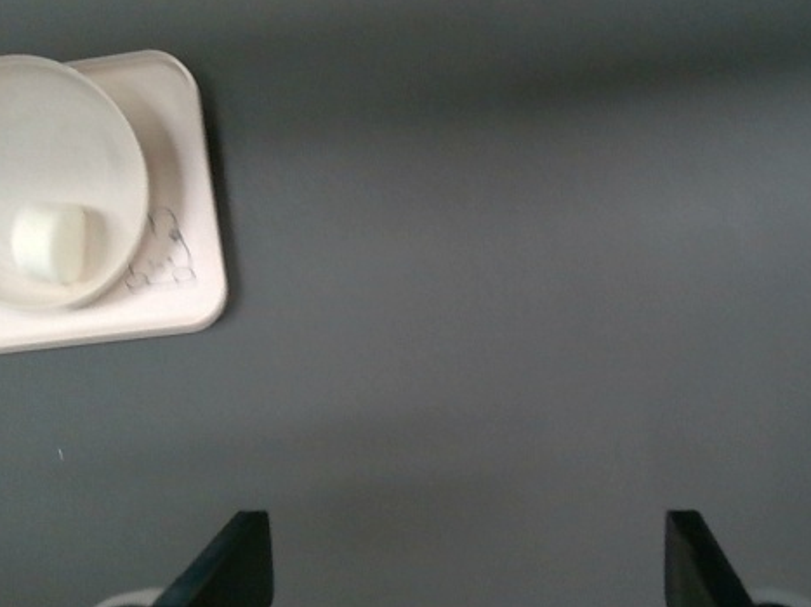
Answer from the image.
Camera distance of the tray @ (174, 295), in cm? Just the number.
54.7
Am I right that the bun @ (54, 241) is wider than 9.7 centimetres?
no
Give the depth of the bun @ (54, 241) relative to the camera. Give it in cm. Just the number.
54.8
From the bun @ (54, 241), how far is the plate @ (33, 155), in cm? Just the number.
7.2
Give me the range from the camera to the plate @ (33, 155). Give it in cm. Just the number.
54.1
